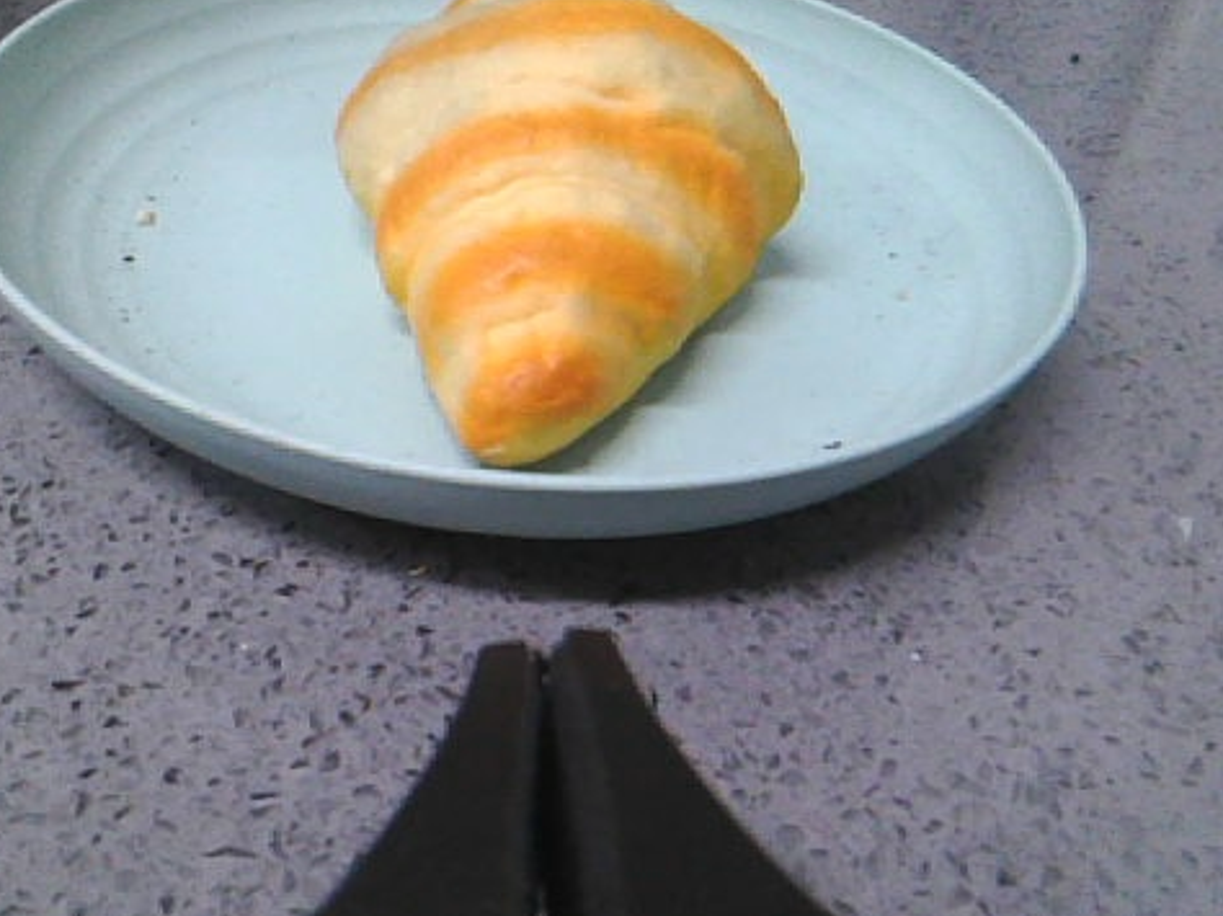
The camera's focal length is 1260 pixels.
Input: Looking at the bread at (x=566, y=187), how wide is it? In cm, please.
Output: 7.7 cm
